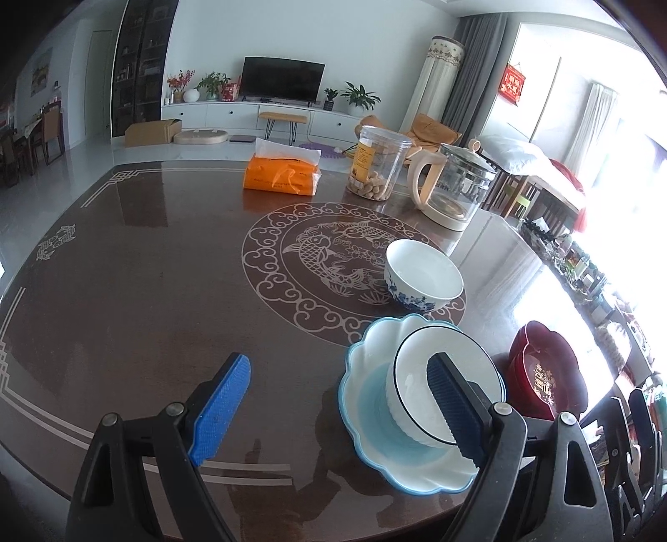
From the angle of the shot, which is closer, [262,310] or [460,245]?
[262,310]

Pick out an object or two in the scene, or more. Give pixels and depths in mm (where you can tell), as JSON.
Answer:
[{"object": "orange tissue pack", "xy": [282, 177], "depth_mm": 461}, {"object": "blue scalloped dish", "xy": [373, 400], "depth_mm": 226}, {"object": "dark table", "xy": [146, 292], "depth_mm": 250}, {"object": "glass kettle", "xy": [457, 188]}]

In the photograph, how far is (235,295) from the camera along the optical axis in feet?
0.94

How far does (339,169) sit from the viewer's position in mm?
2082

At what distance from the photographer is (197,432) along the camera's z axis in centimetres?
6.1

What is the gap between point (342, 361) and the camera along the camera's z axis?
0.857 ft

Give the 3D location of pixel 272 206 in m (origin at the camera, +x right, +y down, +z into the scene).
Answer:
(-0.119, -0.146, 0.440)

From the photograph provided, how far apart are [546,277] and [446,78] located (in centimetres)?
259.9

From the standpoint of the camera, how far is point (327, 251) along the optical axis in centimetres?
38.5

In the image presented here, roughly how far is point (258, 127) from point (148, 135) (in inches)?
48.47

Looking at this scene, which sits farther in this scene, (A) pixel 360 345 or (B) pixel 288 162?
(B) pixel 288 162

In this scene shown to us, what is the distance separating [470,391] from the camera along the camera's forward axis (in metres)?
0.08

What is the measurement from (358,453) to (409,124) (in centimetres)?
308.4

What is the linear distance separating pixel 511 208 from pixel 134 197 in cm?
243.2

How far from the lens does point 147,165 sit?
1.570ft

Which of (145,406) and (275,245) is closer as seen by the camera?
(145,406)

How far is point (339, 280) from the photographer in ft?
1.14

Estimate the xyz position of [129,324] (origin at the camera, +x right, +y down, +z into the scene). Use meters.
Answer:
(-0.233, 0.043, 0.215)
